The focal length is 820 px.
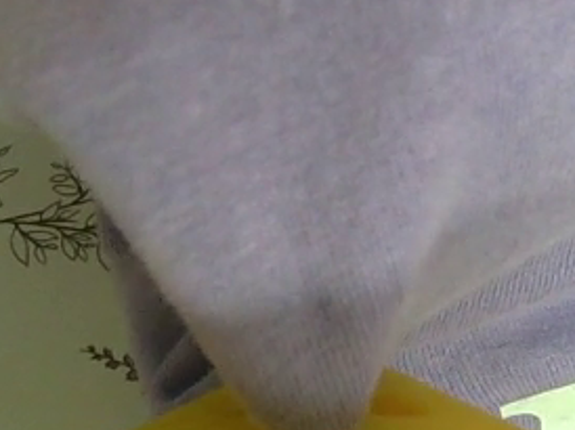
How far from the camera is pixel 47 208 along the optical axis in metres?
0.12

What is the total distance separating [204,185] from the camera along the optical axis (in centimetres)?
7.7

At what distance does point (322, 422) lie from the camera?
7.7cm

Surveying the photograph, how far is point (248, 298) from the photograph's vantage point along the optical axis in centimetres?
7.5

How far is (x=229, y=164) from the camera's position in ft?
0.26

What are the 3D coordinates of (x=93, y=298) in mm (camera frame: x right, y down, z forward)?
(-29, 12, 126)

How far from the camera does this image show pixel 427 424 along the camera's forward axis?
7.8 centimetres

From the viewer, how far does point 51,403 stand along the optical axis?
0.404 ft

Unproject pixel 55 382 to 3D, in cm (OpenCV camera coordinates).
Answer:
(-3.4, 2.4, 12.4)

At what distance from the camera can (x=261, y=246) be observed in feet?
0.25

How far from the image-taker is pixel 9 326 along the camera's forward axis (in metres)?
0.12
